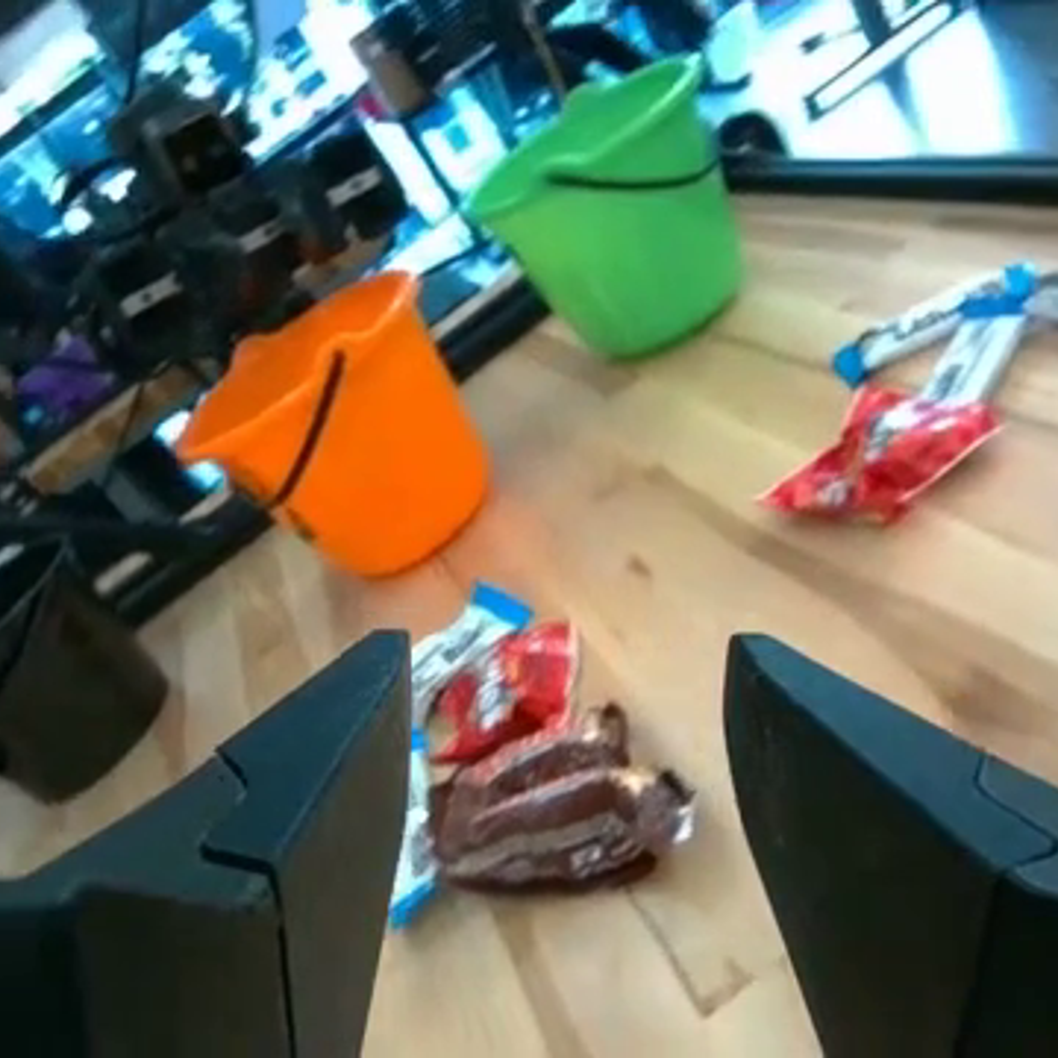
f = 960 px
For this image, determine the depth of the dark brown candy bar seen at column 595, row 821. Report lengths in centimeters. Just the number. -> 31.1
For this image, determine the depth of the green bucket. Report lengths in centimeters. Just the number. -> 51.9
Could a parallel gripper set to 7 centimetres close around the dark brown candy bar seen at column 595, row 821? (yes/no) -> yes
